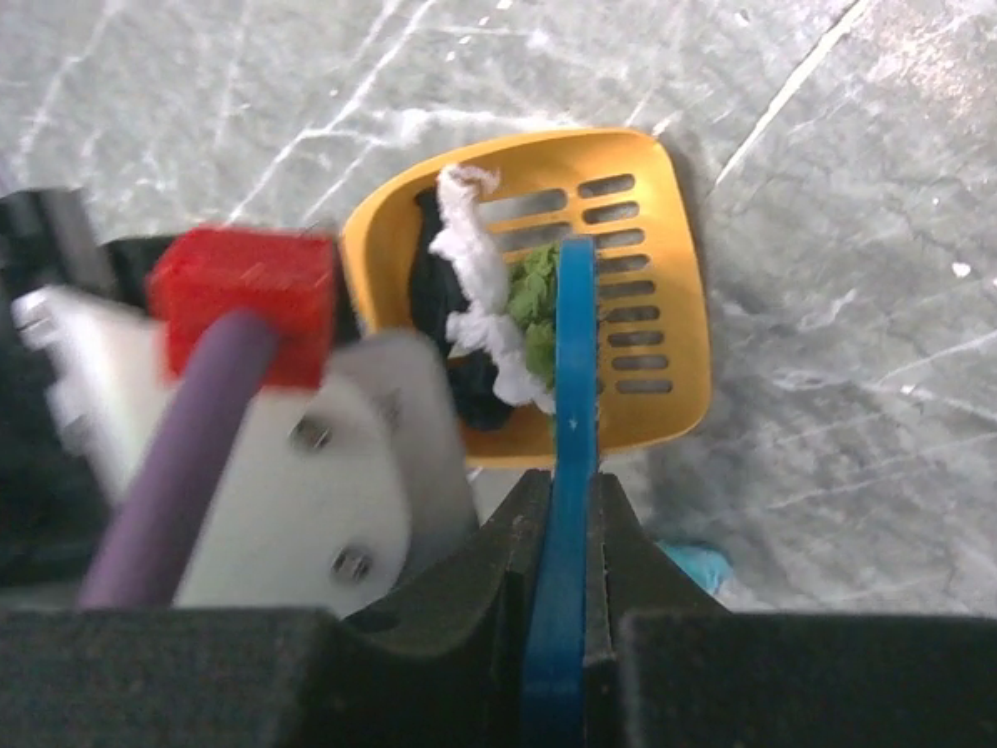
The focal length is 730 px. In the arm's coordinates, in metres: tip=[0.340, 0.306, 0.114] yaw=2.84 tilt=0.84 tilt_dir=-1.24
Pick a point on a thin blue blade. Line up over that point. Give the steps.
Thin blue blade: pixel (553, 730)
Spot straight below the gripper: (571, 488)
Gap right in the image ≈ 0.032 m, after correcting for the viewing angle (in raw pixels, the point is left of the landing spot)
Gap up in the image ≈ -0.013 m
Image right, in the arm's axes = (cos(yaw), sin(yaw)) = (cos(2.84), sin(2.84)) = (-0.955, 0.297)
Image up, in the arm's axes = (-sin(yaw), cos(yaw)) = (-0.297, -0.955)
Move = gap right * image right + gap up * image up = 0.032 * (-0.955, 0.297) + (-0.013) * (-0.297, -0.955) = (-0.027, 0.022) m
Target = tip + move = (0.340, 0.306) + (-0.027, 0.022) = (0.313, 0.328) m
Length of the move = sqrt((-0.027)^2 + 0.022^2) = 0.035 m
Lined up already (within 0.02 m)? 0.035 >= 0.02, so no
